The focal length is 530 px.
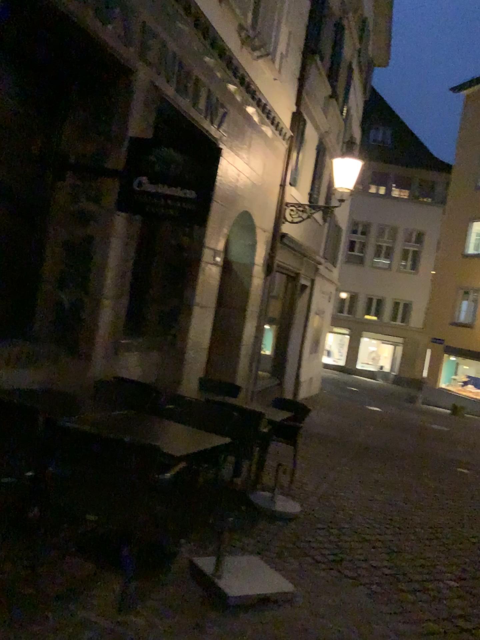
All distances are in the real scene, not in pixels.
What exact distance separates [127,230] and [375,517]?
128 inches

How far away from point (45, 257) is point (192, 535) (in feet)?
8.25

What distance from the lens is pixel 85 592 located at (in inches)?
96.9

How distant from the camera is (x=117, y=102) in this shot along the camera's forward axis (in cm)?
434

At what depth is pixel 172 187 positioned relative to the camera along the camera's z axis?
4051mm

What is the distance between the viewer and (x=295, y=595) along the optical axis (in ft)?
9.38

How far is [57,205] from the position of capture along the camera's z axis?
14.5 ft

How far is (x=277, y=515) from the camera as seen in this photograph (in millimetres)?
4152

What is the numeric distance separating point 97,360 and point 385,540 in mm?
2674

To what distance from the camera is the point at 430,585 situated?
3283 mm

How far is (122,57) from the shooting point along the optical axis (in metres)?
4.07

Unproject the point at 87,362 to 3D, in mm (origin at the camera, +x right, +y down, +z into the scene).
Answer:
(-1257, 410, 4391)

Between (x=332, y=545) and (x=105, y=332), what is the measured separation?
244 cm

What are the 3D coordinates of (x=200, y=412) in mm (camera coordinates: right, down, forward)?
(-310, 789, 4203)

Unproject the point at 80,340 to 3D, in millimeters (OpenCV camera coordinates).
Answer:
(-1337, 227, 4453)

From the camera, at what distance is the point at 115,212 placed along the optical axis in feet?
14.6
